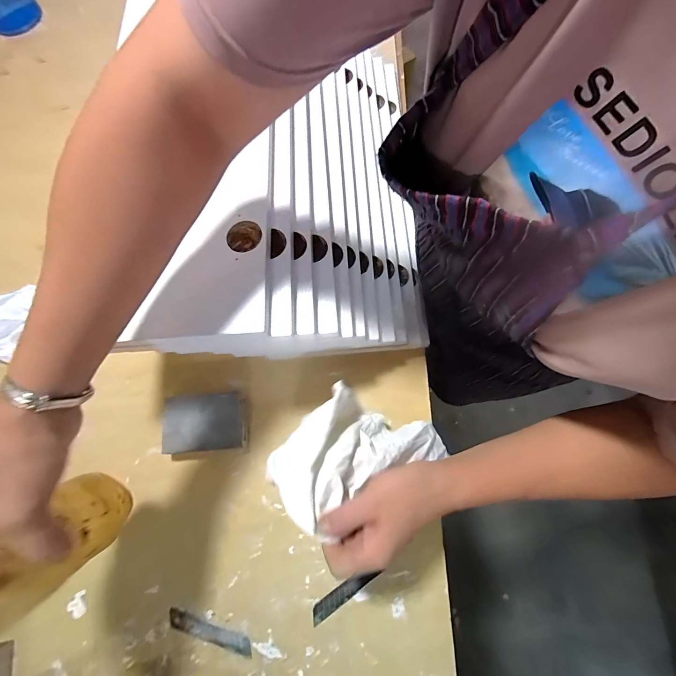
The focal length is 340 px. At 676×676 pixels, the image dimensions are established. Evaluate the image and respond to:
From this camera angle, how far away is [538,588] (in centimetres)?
114.6

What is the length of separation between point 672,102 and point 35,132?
86.9 cm

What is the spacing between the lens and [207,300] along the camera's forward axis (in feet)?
1.05

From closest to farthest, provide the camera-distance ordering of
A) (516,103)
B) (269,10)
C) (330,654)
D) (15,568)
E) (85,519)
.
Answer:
(269,10)
(516,103)
(15,568)
(85,519)
(330,654)

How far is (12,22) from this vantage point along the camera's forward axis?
73.7 centimetres

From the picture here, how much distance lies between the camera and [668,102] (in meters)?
0.15

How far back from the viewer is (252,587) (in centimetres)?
38.3

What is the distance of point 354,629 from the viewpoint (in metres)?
0.36

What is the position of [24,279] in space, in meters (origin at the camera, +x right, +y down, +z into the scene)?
(-0.487, -0.091, 0.529)

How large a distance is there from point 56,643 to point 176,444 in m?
0.24

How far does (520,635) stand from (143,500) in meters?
1.26

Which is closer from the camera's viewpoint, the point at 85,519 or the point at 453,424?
the point at 85,519

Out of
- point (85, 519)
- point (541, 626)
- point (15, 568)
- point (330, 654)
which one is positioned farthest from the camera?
point (541, 626)

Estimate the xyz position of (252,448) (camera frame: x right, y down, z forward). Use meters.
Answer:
(-0.106, 0.137, 0.423)

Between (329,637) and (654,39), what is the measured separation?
0.52 m

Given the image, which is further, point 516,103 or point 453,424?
point 453,424

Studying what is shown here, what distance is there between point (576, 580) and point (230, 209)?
1.58m

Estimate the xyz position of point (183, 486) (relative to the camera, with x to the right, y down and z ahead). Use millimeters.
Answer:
(-192, 185, 424)

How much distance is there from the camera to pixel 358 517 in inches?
11.49

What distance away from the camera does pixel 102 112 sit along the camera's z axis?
18.4cm

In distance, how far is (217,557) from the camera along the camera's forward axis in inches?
15.66

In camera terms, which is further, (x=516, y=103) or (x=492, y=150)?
(x=492, y=150)

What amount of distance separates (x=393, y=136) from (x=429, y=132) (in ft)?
0.10
